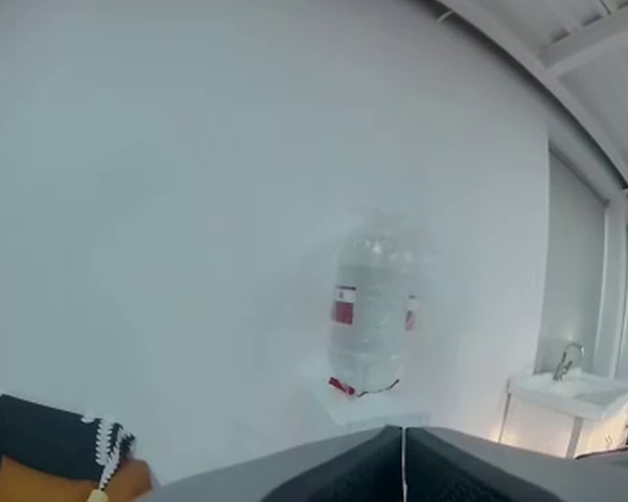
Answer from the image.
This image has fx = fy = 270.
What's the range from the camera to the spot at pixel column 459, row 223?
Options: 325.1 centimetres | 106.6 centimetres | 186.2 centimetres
106.6 centimetres
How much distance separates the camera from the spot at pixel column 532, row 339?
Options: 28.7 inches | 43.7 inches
43.7 inches
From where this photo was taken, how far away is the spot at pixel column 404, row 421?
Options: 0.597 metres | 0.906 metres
0.597 metres
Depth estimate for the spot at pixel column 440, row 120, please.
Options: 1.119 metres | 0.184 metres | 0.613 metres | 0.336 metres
1.119 metres
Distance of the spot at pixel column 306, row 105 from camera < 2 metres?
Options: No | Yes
Yes
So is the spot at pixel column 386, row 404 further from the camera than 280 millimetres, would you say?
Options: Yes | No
Yes
